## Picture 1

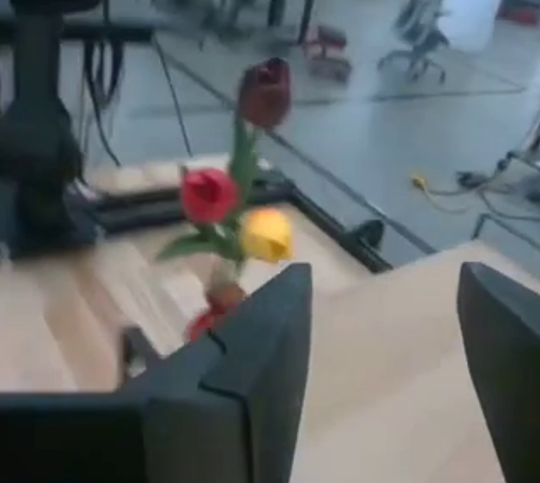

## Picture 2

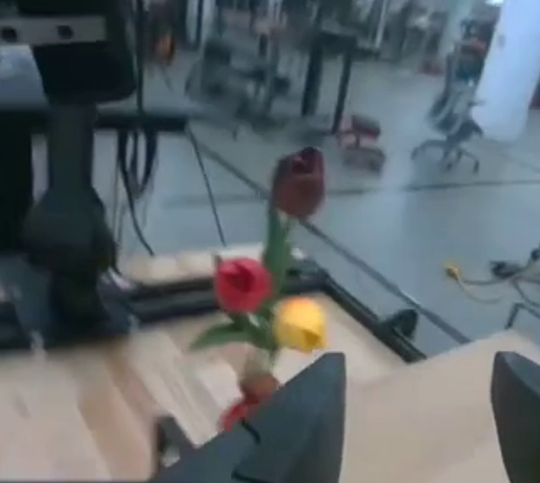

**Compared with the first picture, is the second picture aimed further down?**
no

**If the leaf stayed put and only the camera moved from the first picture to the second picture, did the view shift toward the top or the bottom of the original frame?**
the top

